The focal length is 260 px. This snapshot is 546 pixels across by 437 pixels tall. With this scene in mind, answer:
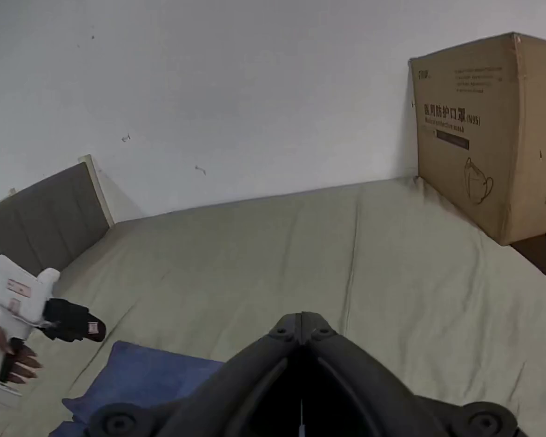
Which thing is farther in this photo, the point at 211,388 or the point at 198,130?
the point at 198,130

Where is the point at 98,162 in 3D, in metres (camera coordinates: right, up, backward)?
(-0.889, 0.272, -1.141)

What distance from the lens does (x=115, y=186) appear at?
1.188 meters

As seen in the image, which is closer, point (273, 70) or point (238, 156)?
point (273, 70)

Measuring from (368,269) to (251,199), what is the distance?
0.677m

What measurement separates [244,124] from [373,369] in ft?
3.424

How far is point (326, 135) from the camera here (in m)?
0.998

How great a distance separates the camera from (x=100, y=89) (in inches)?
38.75

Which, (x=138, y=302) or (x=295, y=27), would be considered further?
(x=295, y=27)

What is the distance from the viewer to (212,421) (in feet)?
0.165

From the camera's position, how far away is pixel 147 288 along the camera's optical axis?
0.641 meters

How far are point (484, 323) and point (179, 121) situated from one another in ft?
3.871

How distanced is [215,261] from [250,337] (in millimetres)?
305

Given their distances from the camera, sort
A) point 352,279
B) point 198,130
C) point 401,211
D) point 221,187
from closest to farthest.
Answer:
point 352,279 → point 401,211 → point 198,130 → point 221,187

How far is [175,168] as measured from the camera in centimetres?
111.8

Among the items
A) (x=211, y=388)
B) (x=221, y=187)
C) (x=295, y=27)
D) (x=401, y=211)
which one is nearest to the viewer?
(x=211, y=388)

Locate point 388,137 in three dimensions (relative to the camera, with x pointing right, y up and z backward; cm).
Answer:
(46.8, 32.9, -97.1)

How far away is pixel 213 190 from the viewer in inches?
45.03

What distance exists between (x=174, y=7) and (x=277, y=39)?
1.549ft

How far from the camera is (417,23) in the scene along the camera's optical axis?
747mm

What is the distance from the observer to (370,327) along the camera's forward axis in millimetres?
398

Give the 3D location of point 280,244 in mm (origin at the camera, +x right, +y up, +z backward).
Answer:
(21, -70, -719)

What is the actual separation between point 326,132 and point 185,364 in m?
0.913
